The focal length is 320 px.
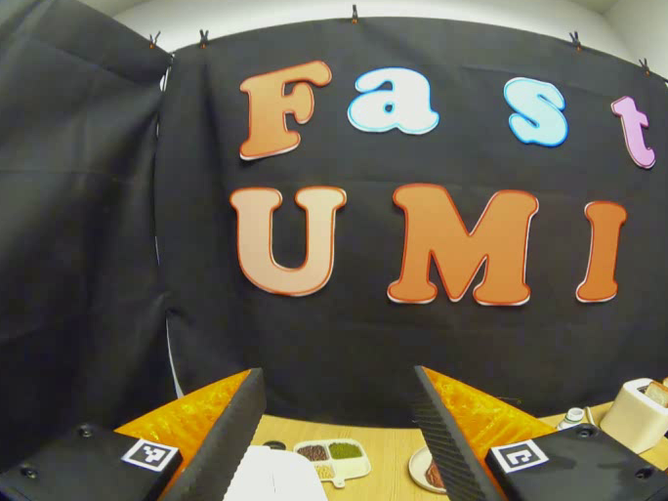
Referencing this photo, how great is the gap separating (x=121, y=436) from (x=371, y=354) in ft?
2.473

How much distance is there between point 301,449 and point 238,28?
1.550 m

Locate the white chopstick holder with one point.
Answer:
(640,416)

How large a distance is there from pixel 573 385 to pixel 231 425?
0.883 meters

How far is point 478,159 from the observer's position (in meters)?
0.670

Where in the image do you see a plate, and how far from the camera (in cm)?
(420, 468), 50.2 cm

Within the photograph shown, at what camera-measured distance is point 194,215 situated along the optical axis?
91.8 cm

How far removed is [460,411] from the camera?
99 mm

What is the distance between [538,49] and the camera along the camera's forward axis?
1.967ft

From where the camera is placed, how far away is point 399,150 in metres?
0.726

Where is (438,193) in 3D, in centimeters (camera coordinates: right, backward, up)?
(24.7, -69.5, 15.1)

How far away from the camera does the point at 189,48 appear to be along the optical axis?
2.931 ft

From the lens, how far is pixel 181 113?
887 mm

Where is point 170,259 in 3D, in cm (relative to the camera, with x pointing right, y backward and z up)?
(-55.5, -95.9, -3.5)

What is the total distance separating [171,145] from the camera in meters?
0.899

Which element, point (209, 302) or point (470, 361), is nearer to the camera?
point (470, 361)

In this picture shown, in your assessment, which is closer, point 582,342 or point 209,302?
point 582,342

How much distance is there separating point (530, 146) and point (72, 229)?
117.5 cm

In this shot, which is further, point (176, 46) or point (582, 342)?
point (176, 46)
